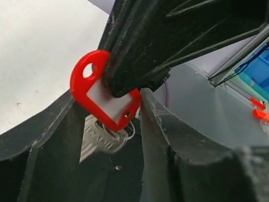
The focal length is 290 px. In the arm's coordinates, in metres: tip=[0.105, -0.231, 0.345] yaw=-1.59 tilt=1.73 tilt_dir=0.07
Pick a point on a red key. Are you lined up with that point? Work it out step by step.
Red key: pixel (100, 93)
Where the gripper would land if it went straight down: (110, 92)
Offset right in the image: about -0.015 m
Offset up in the image: about -0.023 m
Image right, in the arm's axes = (cos(yaw), sin(yaw)) = (cos(-1.59), sin(-1.59)) = (-0.019, -1.000)
Image up, in the arm's axes = (-sin(yaw), cos(yaw)) = (1.000, -0.019)
Move = offset right * image right + offset up * image up = -0.015 * (-0.019, -1.000) + (-0.023) * (1.000, -0.019) = (-0.023, 0.015) m
Target = tip + move = (0.105, -0.231) + (-0.023, 0.015) = (0.082, -0.216) m
Length of the move = sqrt((-0.023)^2 + 0.015^2) = 0.027 m
Lined up (within 0.02 m)? 0.027 >= 0.02, so no
